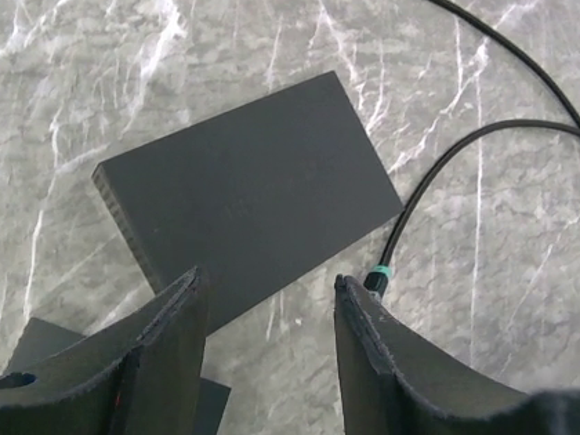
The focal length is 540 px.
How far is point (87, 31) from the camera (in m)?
0.294
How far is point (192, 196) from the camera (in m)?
0.277
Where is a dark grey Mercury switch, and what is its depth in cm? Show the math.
Pixel: (253, 195)
Edge pixels: (210, 119), (295, 279)
Span in pixels = sqrt((295 - 210)^2 + (279 - 119)^2) = 181 px
Physical span: about 9.8 cm
Distance = focal length * physical span / span in pixels = 540 * 9.8 / 181 = 29.2 cm
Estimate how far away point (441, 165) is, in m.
0.394
